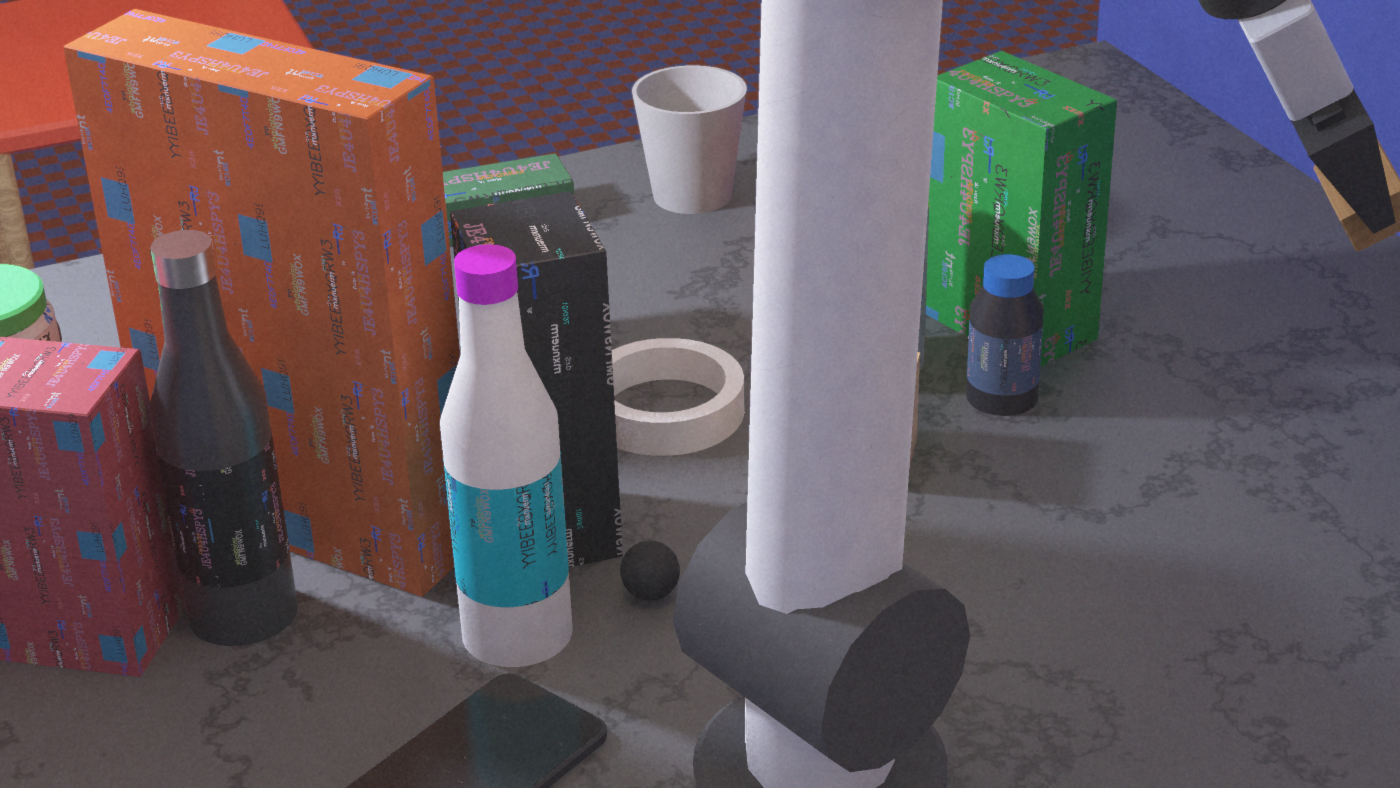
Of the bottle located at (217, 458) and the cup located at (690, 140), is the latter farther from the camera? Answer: Yes.
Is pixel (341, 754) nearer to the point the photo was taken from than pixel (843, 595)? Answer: No.
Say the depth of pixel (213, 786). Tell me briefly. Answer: 112.7 cm.
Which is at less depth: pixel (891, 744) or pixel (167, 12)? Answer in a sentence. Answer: The nearer one is pixel (891, 744).
